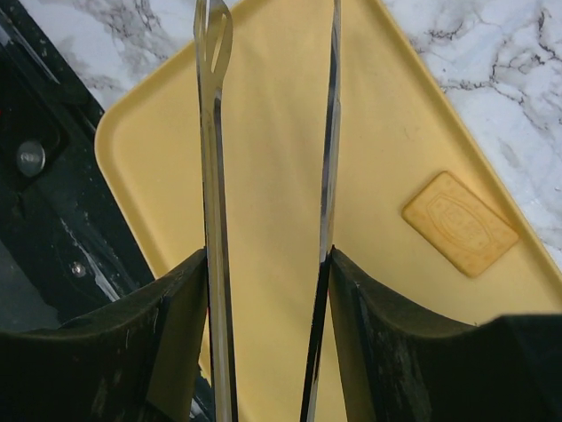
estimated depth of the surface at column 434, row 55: 20.8 cm
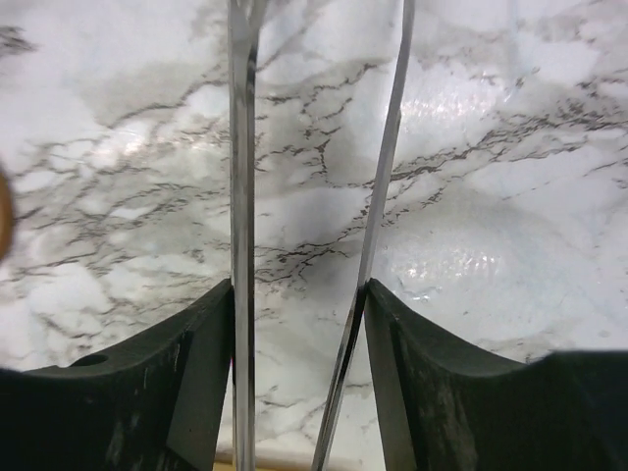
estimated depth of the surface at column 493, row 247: 18.0 cm
